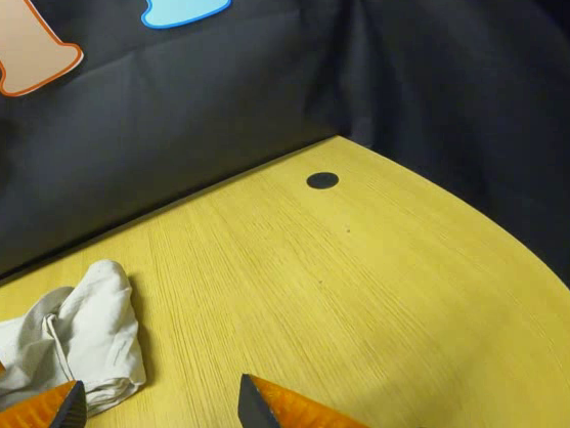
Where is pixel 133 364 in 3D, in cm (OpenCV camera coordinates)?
(-14.2, 17.3, 27.1)

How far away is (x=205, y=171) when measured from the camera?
0.621m

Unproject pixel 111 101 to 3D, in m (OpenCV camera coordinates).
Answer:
(-0.273, -0.227, 0.470)

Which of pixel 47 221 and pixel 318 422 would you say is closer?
pixel 318 422

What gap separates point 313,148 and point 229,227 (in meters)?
0.300

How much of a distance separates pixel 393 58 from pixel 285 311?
734 millimetres

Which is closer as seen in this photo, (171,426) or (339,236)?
(171,426)

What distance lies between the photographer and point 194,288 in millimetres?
403

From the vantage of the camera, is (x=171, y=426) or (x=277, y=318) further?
(x=277, y=318)

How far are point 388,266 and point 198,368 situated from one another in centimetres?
25.1

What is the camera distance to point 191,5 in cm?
46.8

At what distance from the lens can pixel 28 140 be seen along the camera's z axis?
0.414 metres

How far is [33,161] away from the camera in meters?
0.433

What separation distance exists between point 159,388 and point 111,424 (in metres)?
0.070

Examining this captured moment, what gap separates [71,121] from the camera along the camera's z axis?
1.461 feet

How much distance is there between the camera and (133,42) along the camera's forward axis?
0.450m

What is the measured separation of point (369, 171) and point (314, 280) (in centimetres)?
27.7

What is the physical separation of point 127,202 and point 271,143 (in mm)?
320

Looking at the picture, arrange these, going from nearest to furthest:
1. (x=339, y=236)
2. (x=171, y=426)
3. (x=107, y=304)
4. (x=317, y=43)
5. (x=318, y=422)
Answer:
(x=318, y=422) → (x=171, y=426) → (x=107, y=304) → (x=339, y=236) → (x=317, y=43)

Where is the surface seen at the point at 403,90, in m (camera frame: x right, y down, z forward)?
(0.341, -0.355, 0.765)

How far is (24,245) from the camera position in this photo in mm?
491

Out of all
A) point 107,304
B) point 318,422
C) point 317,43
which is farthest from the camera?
point 317,43

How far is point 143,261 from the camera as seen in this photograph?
0.475 metres
